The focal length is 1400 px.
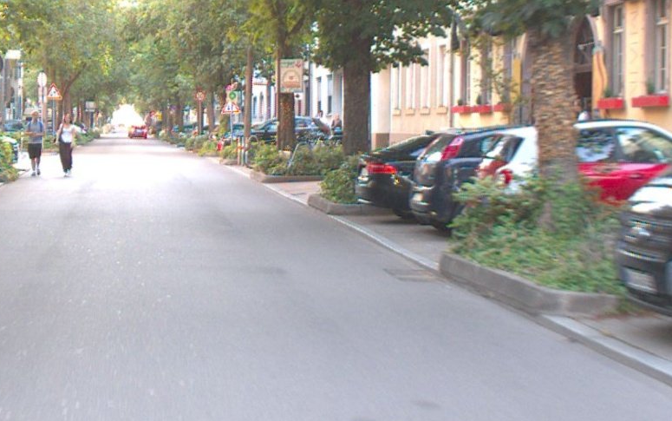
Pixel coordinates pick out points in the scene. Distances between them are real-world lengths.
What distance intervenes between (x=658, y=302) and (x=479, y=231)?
5.71 m

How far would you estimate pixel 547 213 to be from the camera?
1504 cm

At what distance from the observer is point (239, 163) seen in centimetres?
4623

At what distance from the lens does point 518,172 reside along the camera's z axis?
52.1 feet

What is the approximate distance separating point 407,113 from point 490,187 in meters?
34.8

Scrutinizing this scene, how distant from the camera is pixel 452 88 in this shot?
4363cm

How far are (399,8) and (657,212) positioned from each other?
13.2 meters

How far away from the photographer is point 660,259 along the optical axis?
1002 centimetres

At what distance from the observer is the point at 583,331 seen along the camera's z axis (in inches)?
447

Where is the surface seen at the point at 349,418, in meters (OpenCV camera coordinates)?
(0.07, 1.09, 7.86)

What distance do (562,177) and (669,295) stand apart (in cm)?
562

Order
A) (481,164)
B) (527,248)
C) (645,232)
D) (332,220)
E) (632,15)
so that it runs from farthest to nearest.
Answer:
(632,15), (332,220), (481,164), (527,248), (645,232)

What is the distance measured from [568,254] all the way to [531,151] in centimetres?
126

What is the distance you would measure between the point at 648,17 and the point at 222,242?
12.5 m

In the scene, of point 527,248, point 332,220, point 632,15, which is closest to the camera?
point 527,248

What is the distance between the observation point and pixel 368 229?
71.1 feet

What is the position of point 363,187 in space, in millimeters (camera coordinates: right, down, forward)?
(423, -358, 22111)

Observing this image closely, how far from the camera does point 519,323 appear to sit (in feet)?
40.2

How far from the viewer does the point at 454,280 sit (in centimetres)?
1499

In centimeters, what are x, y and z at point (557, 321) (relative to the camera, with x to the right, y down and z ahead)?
(178, 85, 1185)

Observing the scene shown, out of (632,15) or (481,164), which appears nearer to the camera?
(481,164)

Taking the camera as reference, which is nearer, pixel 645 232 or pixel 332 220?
pixel 645 232
